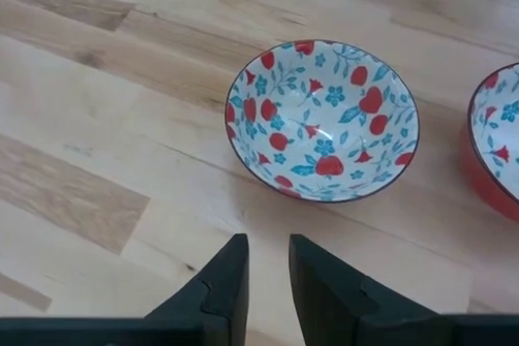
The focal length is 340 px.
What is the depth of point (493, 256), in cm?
22.7
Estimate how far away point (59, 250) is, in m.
0.235
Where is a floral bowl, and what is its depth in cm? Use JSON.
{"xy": [323, 118], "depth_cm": 25.6}
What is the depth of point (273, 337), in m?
0.211
